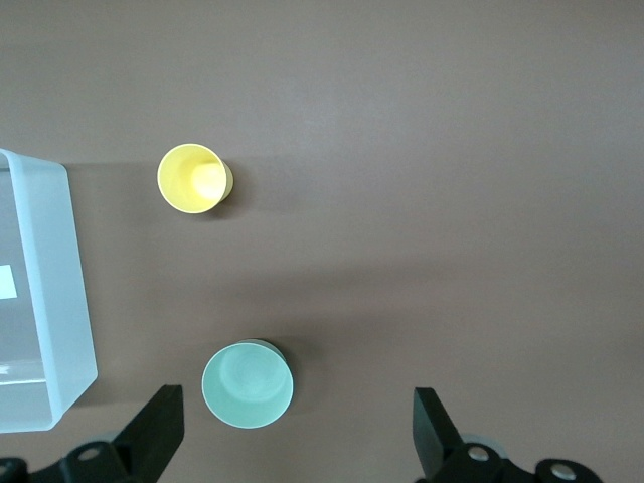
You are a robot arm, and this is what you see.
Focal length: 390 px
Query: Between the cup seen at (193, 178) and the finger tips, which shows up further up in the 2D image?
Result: the cup seen at (193, 178)
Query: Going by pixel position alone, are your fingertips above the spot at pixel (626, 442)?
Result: yes
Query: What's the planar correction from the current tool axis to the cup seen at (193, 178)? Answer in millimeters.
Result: 161 millimeters to the left and 119 millimeters up
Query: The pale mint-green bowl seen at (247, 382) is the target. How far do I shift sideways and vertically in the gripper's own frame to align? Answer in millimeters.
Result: 103 millimeters to the left and 170 millimeters down
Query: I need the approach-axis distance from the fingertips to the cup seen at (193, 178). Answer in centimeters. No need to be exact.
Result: around 35 centimeters
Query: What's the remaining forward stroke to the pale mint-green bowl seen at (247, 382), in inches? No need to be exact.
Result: around 15 inches
